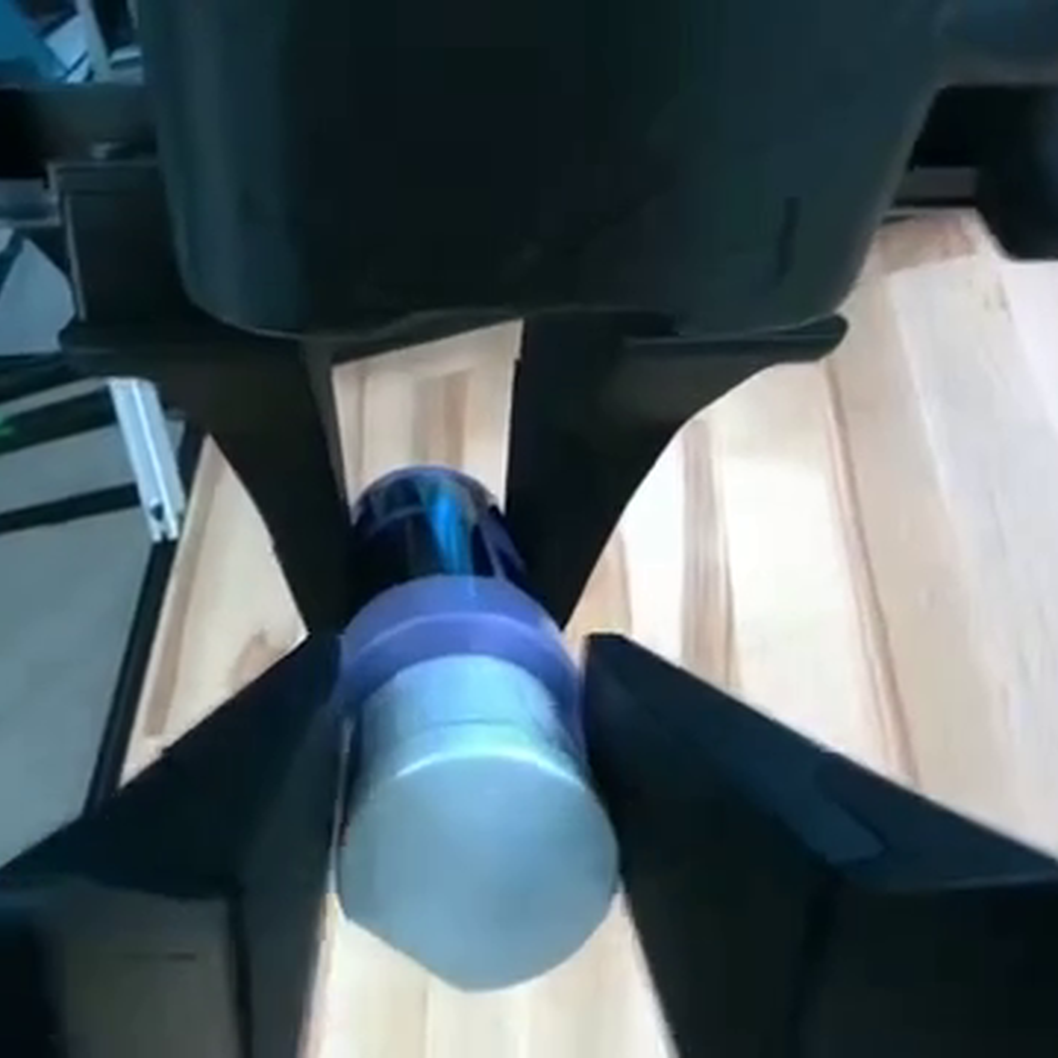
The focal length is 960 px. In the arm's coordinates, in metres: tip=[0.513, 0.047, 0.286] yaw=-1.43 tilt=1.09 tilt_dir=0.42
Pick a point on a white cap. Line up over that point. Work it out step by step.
White cap: at (456, 809)
Spot straight below the gripper: (485, 681)
Offset right in the picture ≈ 0.001 m
Offset up in the picture ≈ -0.019 m
Picture right, in the arm's axes = (cos(yaw), sin(yaw)) = (cos(-1.43), sin(-1.43)) = (0.140, -0.990)
Picture up, in the arm's axes = (-sin(yaw), cos(yaw)) = (0.990, 0.140)
Move = offset right * picture right + offset up * picture up = 0.001 * (0.140, -0.990) + (-0.019) * (0.990, 0.140) = (-0.019, -0.004) m
Goal = tip + move = (0.513, 0.047) + (-0.019, -0.004) = (0.494, 0.043) m
Distance to move = sqrt((-0.019)^2 + (-0.004)^2) = 0.019 m
Already lined up (within 0.02 m)? 0.019 < 0.02, so yes
